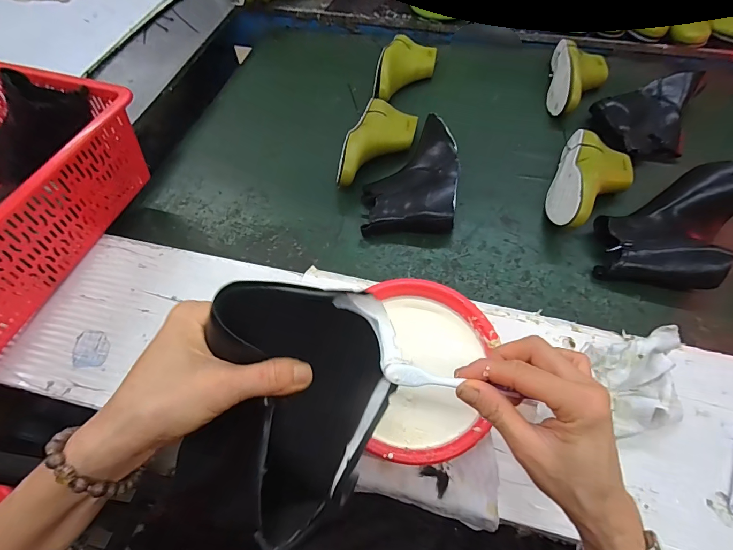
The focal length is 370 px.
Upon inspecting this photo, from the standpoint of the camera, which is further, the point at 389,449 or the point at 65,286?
the point at 65,286

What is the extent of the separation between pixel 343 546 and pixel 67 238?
1.748ft

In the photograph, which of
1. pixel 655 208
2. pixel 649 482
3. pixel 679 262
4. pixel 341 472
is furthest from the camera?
pixel 655 208

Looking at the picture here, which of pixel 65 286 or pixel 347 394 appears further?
pixel 65 286

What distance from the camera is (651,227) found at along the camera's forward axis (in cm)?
58.7

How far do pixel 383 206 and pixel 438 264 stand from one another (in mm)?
130

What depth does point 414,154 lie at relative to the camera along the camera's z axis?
66.2 cm

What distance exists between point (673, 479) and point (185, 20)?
1288mm

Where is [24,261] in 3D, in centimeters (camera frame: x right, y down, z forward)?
(-42.1, -1.6, 45.7)

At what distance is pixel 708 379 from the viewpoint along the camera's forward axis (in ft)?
1.47

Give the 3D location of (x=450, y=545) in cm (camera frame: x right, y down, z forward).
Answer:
(10.0, 32.2, 44.1)

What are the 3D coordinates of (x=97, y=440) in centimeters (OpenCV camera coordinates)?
(-15.2, 9.3, 20.9)

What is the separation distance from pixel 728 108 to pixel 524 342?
919mm

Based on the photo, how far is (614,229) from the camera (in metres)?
0.56

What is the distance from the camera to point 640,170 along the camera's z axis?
0.68 meters

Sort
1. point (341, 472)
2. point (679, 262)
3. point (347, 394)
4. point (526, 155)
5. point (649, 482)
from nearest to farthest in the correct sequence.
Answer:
1. point (341, 472)
2. point (347, 394)
3. point (649, 482)
4. point (679, 262)
5. point (526, 155)

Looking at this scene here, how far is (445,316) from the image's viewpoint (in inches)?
16.97

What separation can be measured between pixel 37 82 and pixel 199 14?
600 millimetres

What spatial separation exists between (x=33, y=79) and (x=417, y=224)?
0.60 m

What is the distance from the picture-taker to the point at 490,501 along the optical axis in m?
0.39

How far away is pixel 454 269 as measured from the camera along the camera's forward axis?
1.884 feet

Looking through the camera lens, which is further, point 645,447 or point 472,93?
point 472,93

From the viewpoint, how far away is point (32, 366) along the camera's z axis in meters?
0.48
